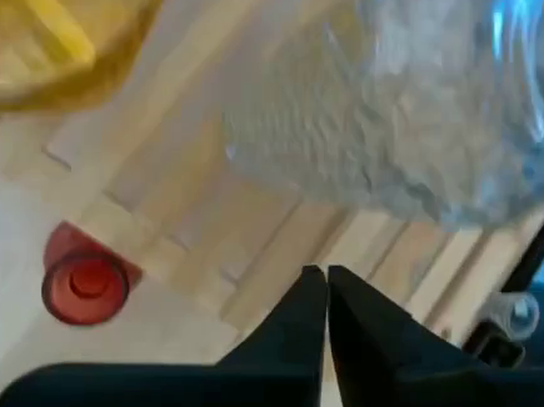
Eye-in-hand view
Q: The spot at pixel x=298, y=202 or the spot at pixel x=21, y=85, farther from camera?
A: The spot at pixel x=298, y=202.
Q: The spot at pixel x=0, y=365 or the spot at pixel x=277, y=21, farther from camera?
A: The spot at pixel x=0, y=365.
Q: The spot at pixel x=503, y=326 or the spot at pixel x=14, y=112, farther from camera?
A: The spot at pixel x=503, y=326.
